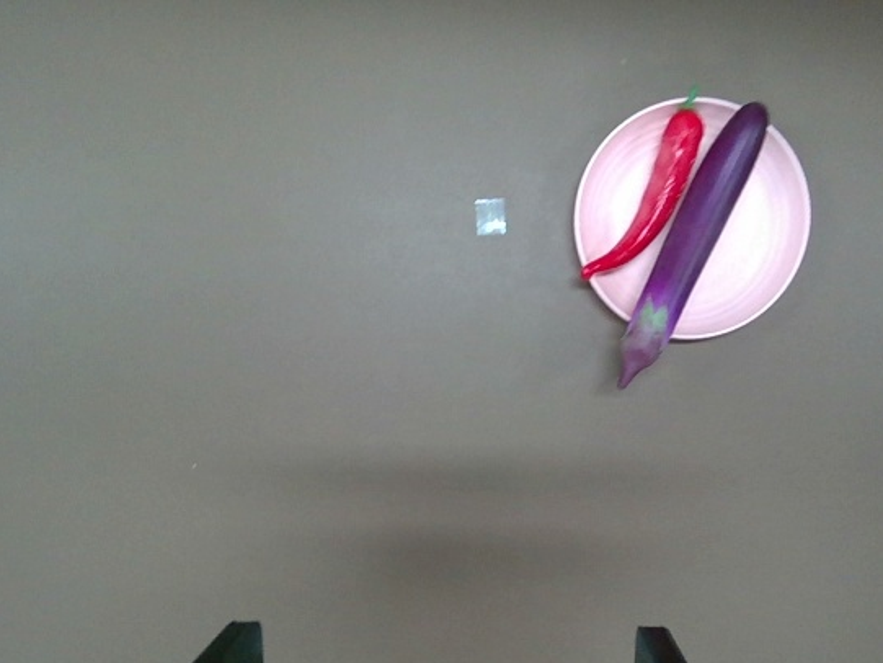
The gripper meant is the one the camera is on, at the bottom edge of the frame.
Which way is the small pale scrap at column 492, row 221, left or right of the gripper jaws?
right

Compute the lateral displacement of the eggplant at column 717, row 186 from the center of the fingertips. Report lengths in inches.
right 7.4 in

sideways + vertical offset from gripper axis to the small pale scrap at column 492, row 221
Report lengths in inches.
right 0.4 in, up 7.2 in

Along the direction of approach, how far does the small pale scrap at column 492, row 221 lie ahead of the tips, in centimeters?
40.2 cm

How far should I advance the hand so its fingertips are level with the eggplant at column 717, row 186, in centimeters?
35.5 cm

